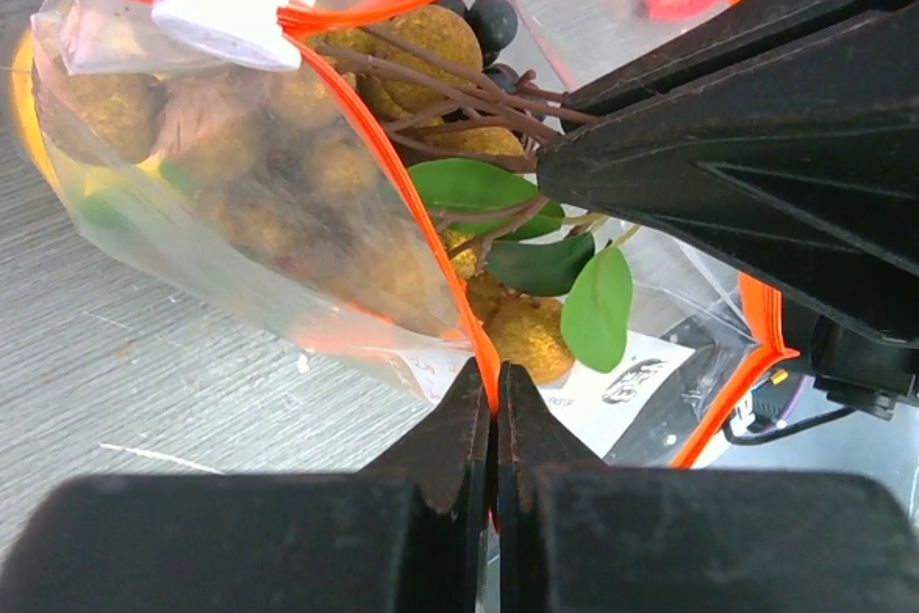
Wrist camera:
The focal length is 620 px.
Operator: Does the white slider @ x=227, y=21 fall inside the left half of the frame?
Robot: Yes.
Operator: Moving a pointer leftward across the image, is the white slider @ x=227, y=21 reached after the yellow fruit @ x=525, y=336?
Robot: Yes.
